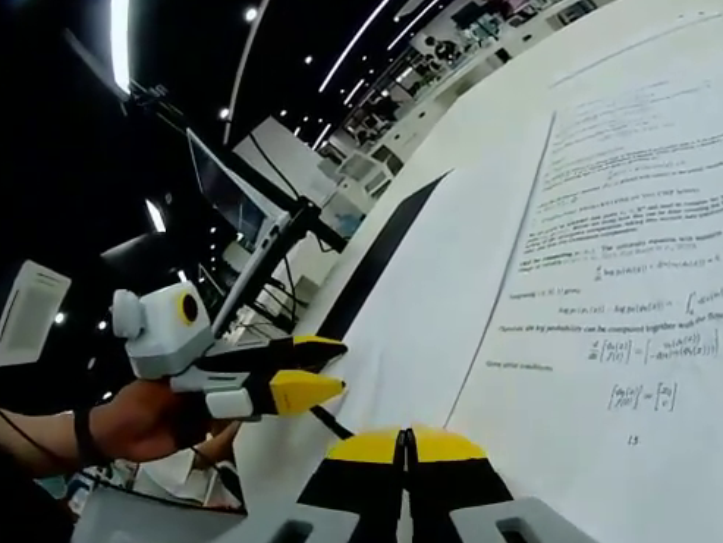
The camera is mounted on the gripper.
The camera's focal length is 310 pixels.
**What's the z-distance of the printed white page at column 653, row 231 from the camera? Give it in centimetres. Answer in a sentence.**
Along the camera's viewing axis, the printed white page at column 653, row 231 is 7.7 centimetres out.

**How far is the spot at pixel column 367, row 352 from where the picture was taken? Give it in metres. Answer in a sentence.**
Seen from the camera, the spot at pixel column 367, row 352 lies at a depth of 0.222 metres.

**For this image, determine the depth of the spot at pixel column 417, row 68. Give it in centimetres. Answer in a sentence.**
Measured from the camera, the spot at pixel column 417, row 68 is 473.4 centimetres away.

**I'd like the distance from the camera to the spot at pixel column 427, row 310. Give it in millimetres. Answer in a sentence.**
The estimated depth of the spot at pixel column 427, row 310 from the camera is 188 millimetres.

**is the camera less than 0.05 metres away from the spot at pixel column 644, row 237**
nope

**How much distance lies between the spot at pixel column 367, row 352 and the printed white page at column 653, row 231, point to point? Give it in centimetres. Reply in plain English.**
Straight-line distance, the spot at pixel column 367, row 352 to the printed white page at column 653, row 231: 19.5 centimetres.

